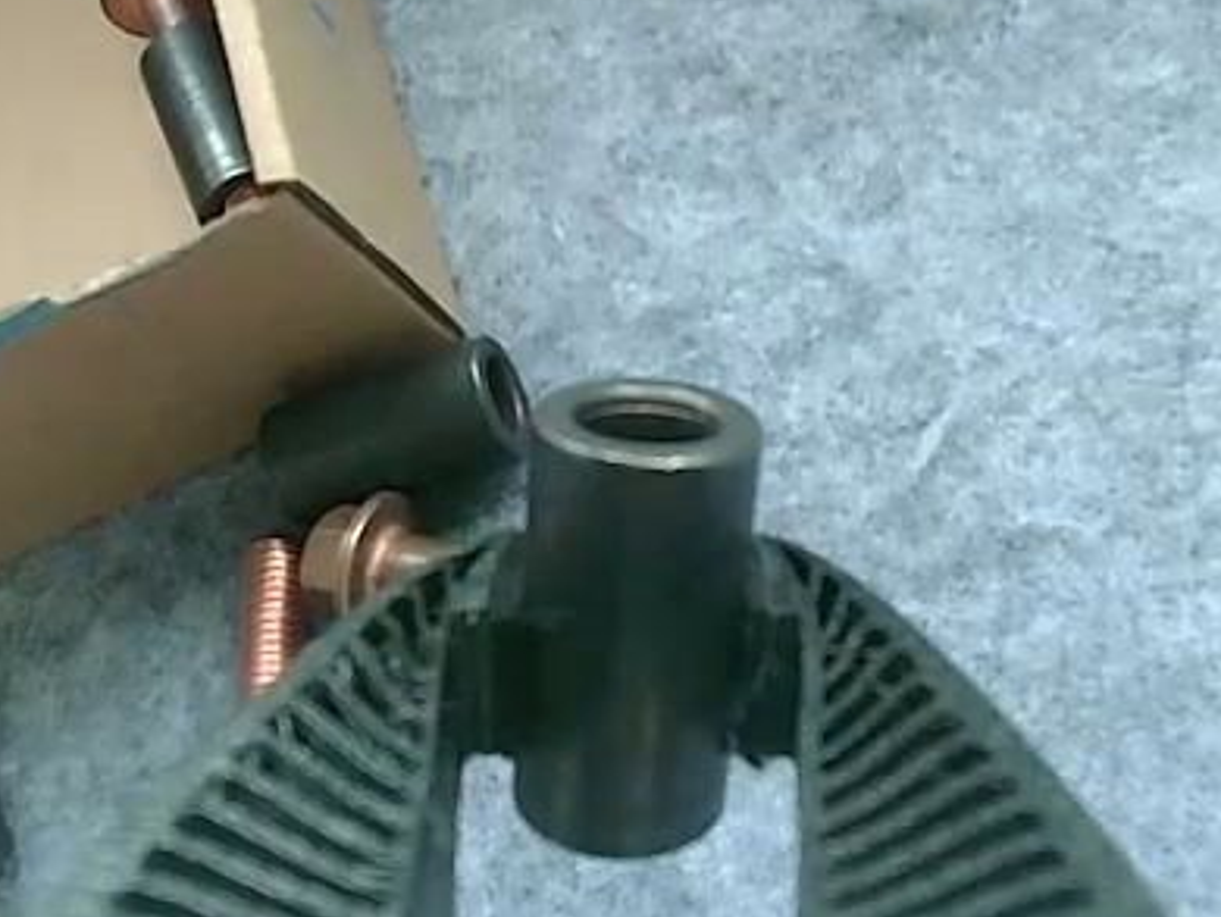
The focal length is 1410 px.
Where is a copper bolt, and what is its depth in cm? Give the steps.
Pixel: (367, 543)
Opposite edges: (302, 582), (410, 520)
Apparent span = √((410 − 302)² + (582 − 520)²) = 125 px
Physical span ≈ 1.6 cm
Depth = focal length × physical span / apparent span = 1410 × 1.6 / 125 = 18.0 cm
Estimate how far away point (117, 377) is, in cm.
18.5
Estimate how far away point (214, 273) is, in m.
0.175
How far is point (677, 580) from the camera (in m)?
0.103
